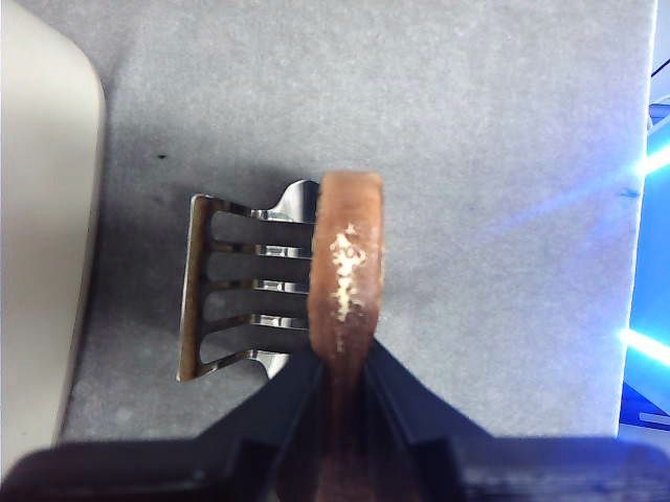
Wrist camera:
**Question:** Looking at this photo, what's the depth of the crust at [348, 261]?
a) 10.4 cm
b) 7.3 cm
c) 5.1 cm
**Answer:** a)

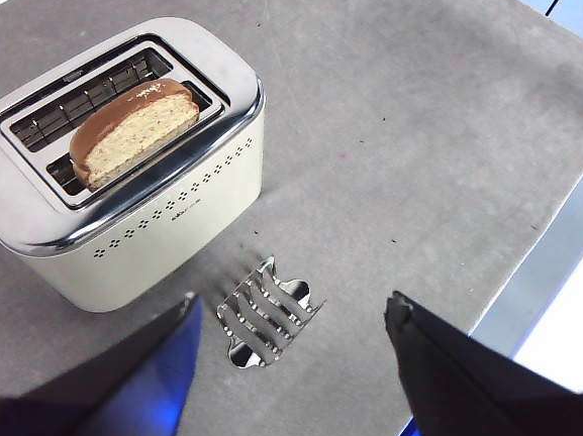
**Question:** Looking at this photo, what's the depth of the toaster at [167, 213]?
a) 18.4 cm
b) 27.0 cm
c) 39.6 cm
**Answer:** c)

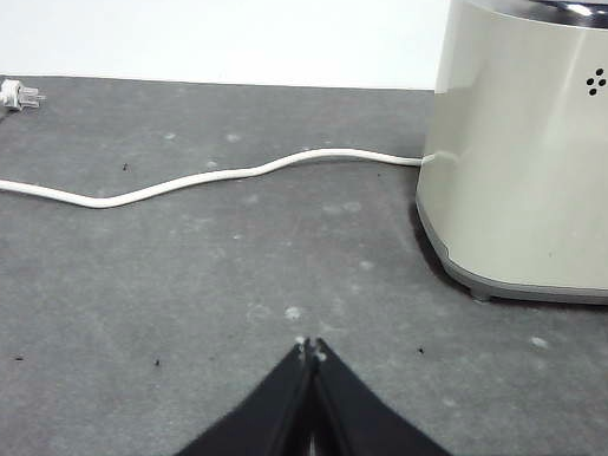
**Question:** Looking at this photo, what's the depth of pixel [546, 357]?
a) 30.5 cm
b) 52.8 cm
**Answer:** a)

